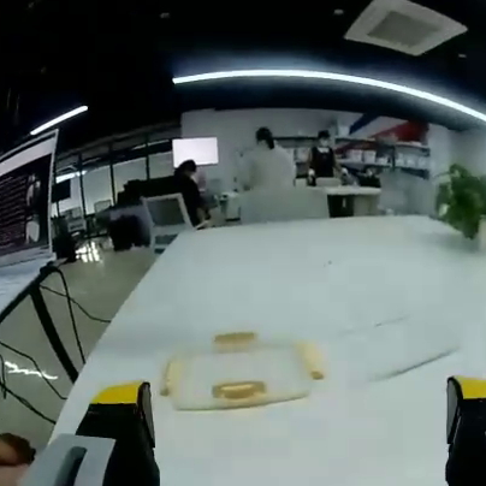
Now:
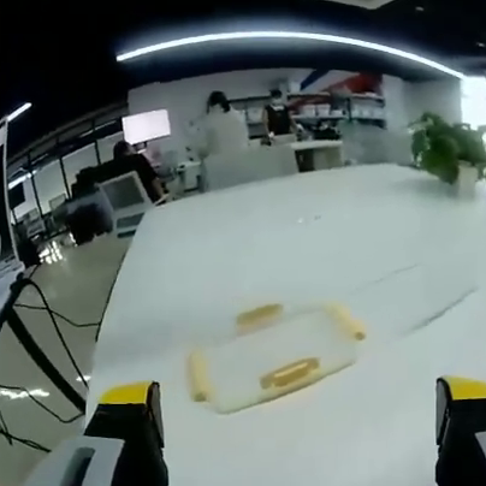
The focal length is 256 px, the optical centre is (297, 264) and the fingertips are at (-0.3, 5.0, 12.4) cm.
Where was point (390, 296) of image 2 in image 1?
[364, 345]
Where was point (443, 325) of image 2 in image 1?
[408, 380]
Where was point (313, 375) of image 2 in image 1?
[262, 398]
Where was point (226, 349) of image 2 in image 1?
[201, 362]
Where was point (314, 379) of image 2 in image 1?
[264, 402]
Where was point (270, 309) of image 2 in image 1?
[244, 336]
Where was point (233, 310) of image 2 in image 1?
[216, 331]
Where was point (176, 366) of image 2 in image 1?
[158, 366]
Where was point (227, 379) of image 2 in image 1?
[190, 384]
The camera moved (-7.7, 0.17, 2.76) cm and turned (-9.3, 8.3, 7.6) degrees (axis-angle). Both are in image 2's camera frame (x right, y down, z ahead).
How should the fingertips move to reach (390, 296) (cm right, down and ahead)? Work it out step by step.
Same point in image 1: (364, 345)
Lens distortion: small
With the camera's turn undone = (364, 345) rotated by (9.3, -8.3, -7.6) degrees = (331, 293)
Shift in x = 331 - 390 = -59 px
Pixels from centre = 331 - 297 = 34 px
Depth = (focal length × move right - pixels from centre × move ahead) / shift = (256 × (-7.7) - 34 × 2.76) / (-59) = (-1971.2 - 93.84) / (-59) = -2065.04 / (-59) = 35.0 cm
Right of the camera ≈ 13.3 cm
Down from the camera ≈ 4.6 cm
From the fingertips = (right, down, depth) - fingertips = (13.3, 4.6, 35.0) - (-0.3, 5.0, 12.4) = (13.6, -0.4, 22.6) cm
Between the fingers? no
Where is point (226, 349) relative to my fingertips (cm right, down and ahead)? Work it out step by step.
Same point in image 1: (201, 362)
Lens distortion: too large to triangulate
Depth by eye ≈ 29.3 cm
Right of the camera ≈ -8.7 cm
Down from the camera ≈ 10.4 cm
From the fingertips = (right, down, depth) - fingertips = (-8.7, 10.4, 29.3) - (-0.3, 5.0, 12.4) = (-8.4, 5.4, 16.9) cm
Between the fingers? no
